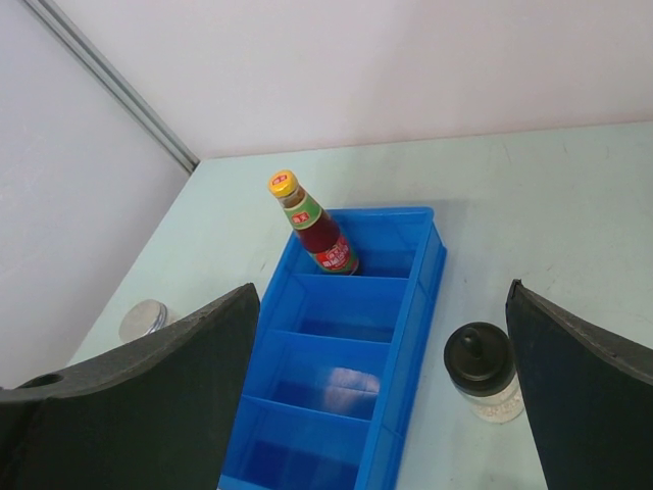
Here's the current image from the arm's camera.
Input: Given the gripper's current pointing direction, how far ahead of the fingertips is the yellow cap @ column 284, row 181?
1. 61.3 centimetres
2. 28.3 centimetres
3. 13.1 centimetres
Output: 2
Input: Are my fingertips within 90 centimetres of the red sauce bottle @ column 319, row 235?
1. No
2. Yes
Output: 2
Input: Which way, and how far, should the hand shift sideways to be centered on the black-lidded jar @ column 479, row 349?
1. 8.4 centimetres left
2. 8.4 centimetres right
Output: 2
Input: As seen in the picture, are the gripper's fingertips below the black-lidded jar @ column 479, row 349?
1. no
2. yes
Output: 1
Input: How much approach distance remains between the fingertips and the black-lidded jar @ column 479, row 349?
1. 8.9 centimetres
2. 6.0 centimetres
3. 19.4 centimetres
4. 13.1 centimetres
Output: 1
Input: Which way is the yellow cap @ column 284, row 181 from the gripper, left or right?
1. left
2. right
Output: 1
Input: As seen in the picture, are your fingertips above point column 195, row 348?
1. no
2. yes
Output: 2
